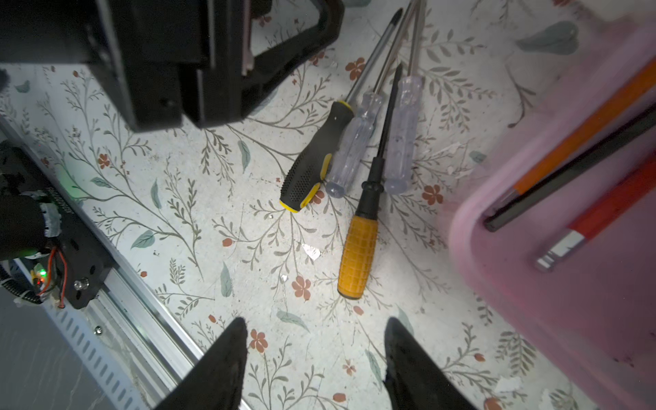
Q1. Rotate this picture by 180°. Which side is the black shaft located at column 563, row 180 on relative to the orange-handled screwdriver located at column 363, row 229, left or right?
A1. left

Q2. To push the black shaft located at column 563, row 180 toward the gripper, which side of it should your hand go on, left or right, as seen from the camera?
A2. right

